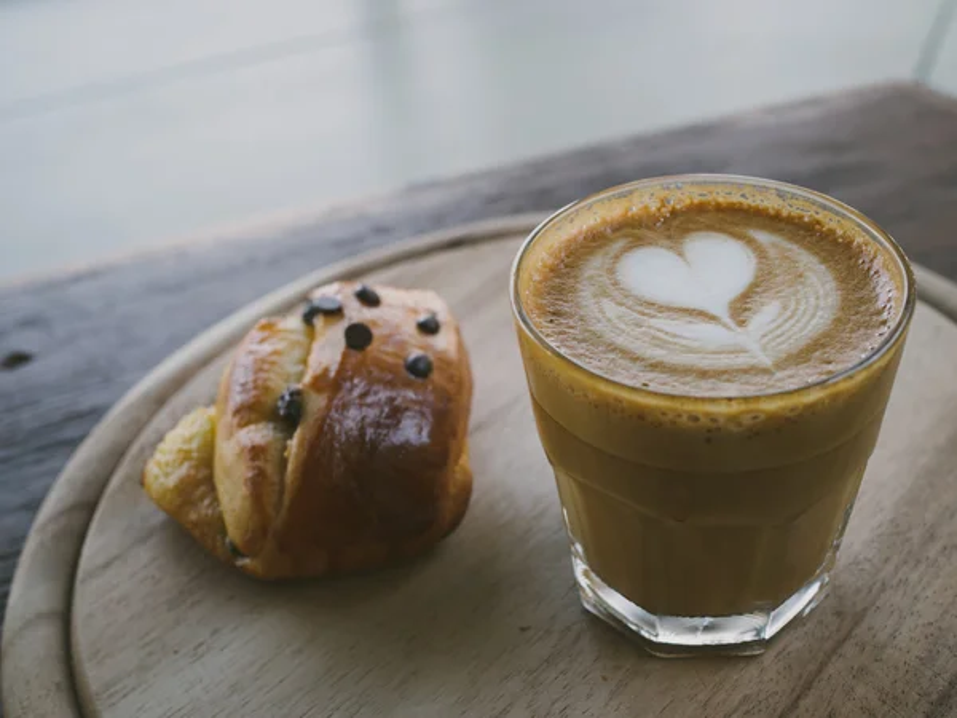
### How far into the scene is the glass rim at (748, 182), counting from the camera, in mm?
334 mm.

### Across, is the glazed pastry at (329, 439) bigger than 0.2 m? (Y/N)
N.

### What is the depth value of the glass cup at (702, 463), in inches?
11.3 in.

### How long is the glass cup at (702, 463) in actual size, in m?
0.099 m.

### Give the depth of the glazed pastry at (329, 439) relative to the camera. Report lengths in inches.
13.4 in.

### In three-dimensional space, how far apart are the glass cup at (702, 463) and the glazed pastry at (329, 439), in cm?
9.6 cm.

